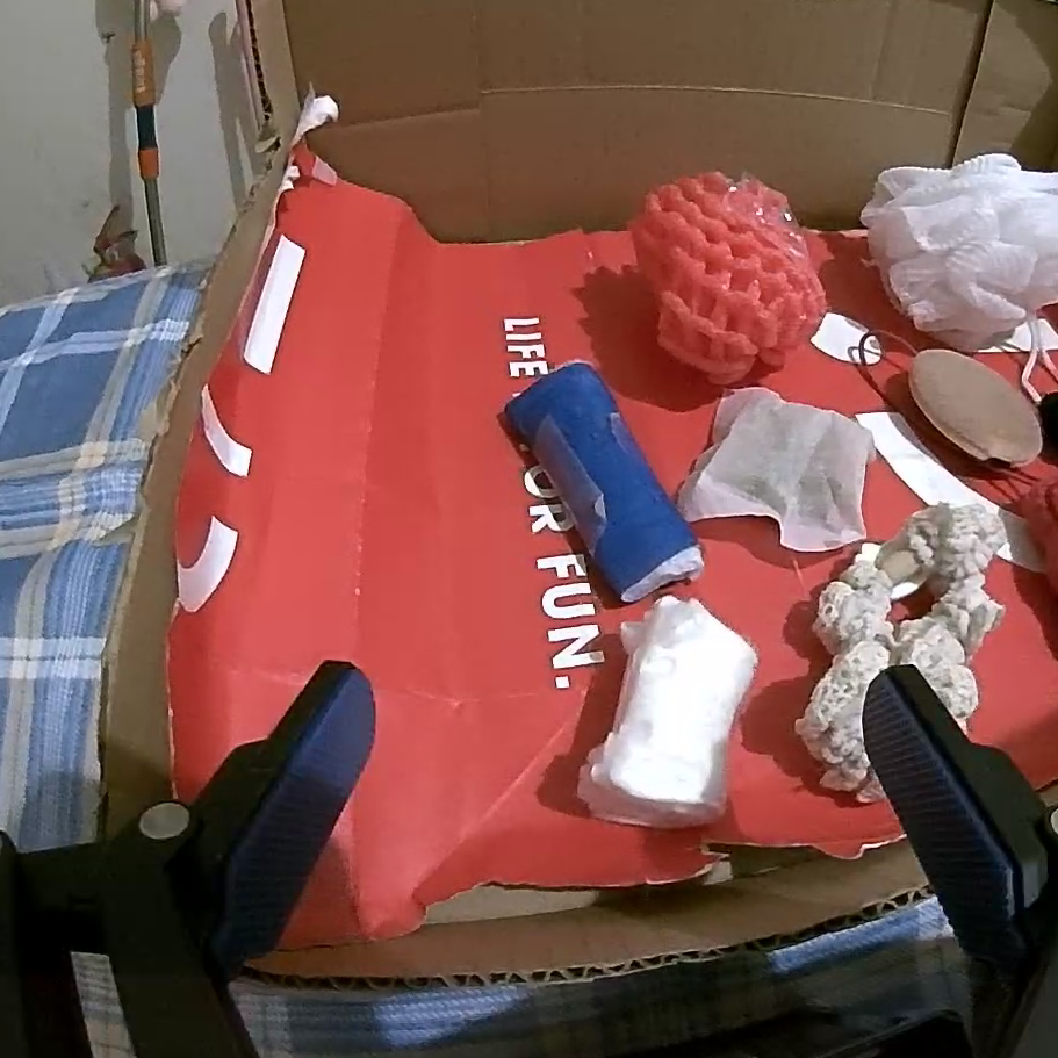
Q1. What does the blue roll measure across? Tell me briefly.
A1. About 2.4 cm across.

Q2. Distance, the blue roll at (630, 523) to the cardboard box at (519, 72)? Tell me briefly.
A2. approx 17.3 cm

